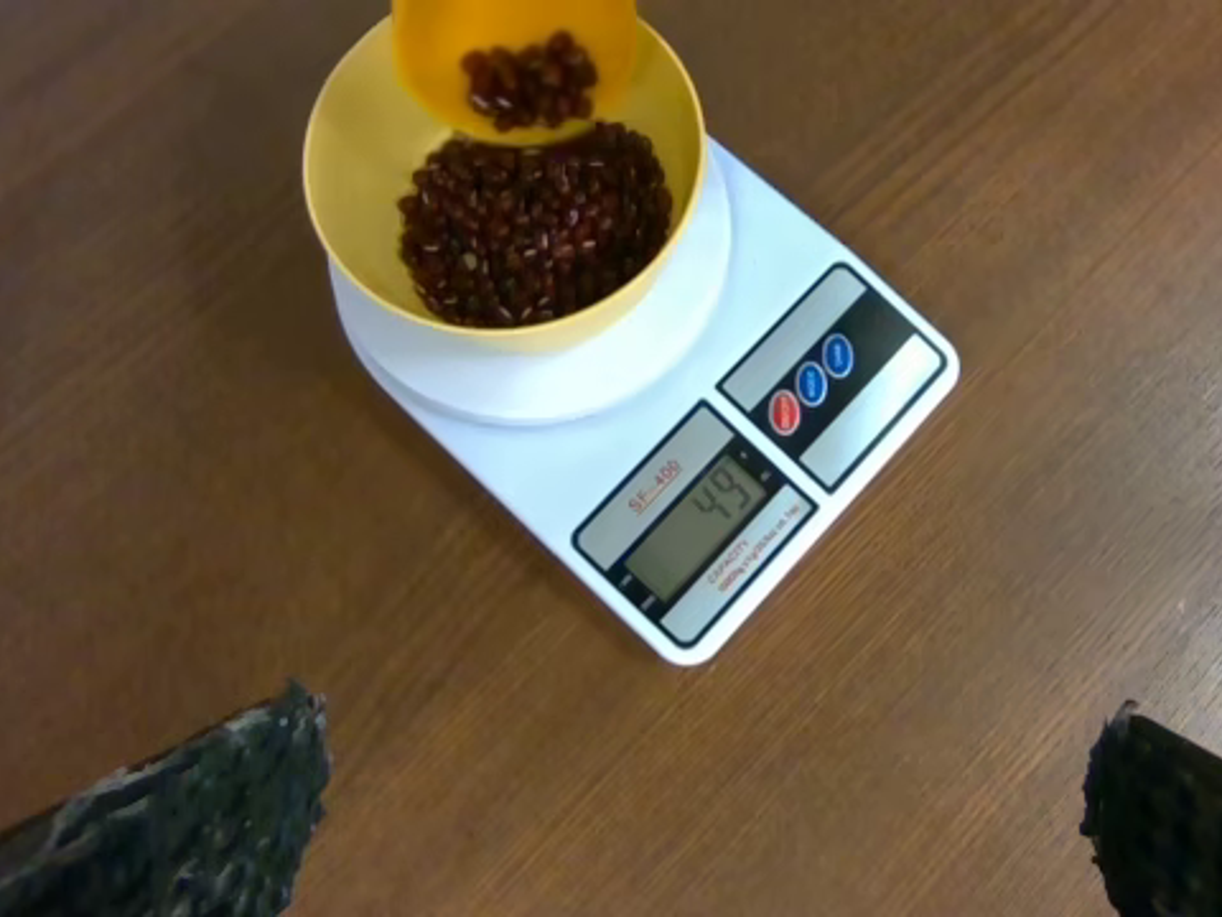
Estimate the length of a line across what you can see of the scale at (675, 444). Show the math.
Real size ≈ 15.1 cm
Edges: (494, 493), (776, 192)
Size in the image = √((776 − 494)² + (493 − 192)²) = 412 px
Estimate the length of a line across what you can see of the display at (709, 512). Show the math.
Real size ≈ 5.1 cm
Edges: (645, 582), (745, 474)
Size in the image = √((745 − 645)² + (582 − 474)²) = 147 px
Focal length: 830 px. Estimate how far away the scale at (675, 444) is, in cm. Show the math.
Distance from the camera = focal length × real size / size in the image = 830 × 15.1 / 412 = 30.4 cm
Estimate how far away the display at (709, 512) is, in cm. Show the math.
Distance from the camera = focal length × real size / size in the image = 830 × 5.1 / 147 = 28.8 cm
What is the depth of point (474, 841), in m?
0.28
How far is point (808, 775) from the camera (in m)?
0.28
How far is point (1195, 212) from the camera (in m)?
0.33
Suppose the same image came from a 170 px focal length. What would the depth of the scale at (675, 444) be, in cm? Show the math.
Distance from the camera = focal length × real size / size in the image = 170 × 15.1 / 412 = 6.2 cm
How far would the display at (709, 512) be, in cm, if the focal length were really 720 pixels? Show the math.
Distance from the camera = focal length × real size / size in the image = 720 × 5.1 / 147 = 25.0 cm
